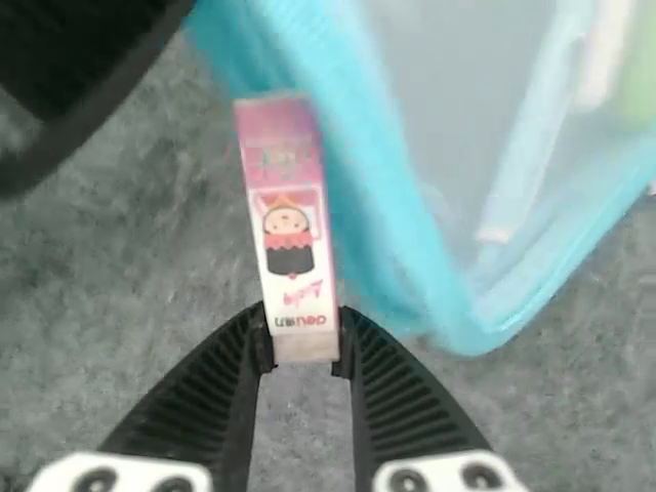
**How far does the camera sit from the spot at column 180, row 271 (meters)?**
It's about 0.194 meters away.

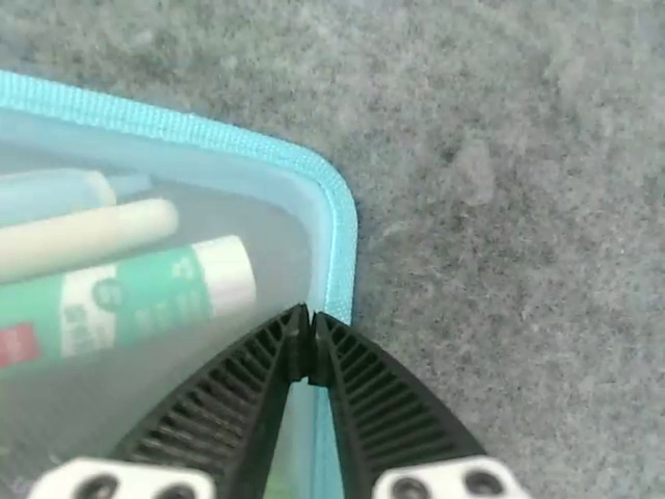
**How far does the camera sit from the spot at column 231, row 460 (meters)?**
It's about 0.079 meters away.

